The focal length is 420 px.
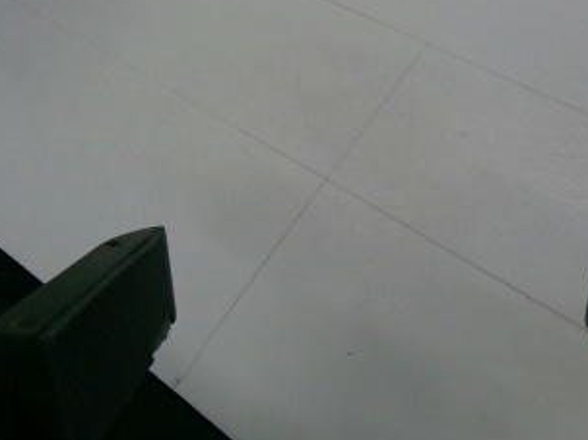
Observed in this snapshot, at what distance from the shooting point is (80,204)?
0.701 ft

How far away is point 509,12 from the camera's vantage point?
0.693 feet

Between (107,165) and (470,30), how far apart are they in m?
0.198

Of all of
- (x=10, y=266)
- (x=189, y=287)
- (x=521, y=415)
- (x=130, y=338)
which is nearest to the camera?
(x=130, y=338)

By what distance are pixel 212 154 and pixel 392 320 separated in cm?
11.6

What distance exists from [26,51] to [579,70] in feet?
0.980

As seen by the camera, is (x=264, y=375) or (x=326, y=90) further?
(x=326, y=90)

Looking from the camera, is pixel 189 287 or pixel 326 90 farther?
pixel 326 90

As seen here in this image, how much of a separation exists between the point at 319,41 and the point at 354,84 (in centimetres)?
3.4

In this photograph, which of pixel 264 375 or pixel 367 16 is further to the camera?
pixel 367 16

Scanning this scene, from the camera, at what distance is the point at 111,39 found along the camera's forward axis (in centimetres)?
24.9

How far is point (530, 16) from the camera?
0.208 metres

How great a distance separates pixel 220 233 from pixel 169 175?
0.135ft

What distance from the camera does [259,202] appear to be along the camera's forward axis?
198 mm

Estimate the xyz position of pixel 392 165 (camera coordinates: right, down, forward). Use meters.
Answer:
(0.046, -0.025, 0.192)

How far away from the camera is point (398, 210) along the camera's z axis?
0.184 m

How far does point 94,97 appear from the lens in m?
0.236

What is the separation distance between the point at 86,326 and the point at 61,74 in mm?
224

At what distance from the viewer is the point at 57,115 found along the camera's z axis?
236mm

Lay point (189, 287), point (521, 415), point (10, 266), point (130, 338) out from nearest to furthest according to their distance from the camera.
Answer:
point (130, 338)
point (521, 415)
point (189, 287)
point (10, 266)

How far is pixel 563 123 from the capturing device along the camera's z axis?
18.4 cm

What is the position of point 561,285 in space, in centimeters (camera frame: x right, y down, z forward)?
(10.9, 2.7, 16.0)

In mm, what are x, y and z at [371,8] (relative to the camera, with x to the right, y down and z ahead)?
(43, -116, 227)
